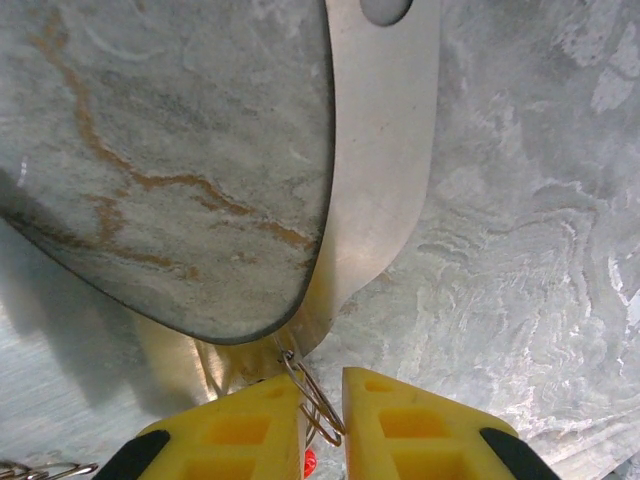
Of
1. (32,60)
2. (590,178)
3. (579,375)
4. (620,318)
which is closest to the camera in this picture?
(32,60)

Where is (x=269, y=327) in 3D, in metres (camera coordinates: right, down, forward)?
(-0.012, 0.020, 0.088)

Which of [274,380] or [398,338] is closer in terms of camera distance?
[274,380]

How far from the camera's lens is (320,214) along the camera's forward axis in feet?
0.25

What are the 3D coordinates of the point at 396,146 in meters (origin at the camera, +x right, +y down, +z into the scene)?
(0.014, -0.017, 0.072)

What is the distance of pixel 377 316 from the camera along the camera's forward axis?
9.9 centimetres

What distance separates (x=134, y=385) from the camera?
8.5 cm

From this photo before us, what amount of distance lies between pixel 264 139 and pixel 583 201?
0.09 meters

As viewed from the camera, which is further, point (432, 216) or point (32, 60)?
point (432, 216)

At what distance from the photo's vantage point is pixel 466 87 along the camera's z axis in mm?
70

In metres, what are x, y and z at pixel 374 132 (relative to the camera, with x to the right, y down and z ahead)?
(0.009, -0.019, 0.069)

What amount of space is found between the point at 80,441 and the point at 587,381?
0.674ft

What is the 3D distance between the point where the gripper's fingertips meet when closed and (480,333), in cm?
5.7

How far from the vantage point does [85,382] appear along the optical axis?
7.9cm

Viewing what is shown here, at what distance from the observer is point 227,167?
6.3cm

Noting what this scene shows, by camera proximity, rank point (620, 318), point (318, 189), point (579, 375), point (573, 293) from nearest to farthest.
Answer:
point (318, 189) → point (573, 293) → point (620, 318) → point (579, 375)

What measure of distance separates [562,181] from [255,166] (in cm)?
7.5

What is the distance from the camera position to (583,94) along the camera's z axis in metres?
0.08

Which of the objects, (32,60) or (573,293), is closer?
(32,60)

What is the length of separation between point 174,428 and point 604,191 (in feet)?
0.38

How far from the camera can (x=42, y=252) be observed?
2.40 inches

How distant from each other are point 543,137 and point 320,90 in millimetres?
53

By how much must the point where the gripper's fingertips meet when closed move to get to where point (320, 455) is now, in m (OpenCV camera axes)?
(-0.001, 0.038, 0.040)

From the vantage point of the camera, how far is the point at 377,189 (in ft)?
0.25

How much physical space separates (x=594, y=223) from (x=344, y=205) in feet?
0.26

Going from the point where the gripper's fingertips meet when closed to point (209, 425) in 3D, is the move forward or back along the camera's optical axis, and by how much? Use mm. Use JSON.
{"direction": "back", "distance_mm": 24}

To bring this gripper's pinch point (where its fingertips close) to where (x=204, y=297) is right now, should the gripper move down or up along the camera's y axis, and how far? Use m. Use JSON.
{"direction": "up", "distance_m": 0.024}
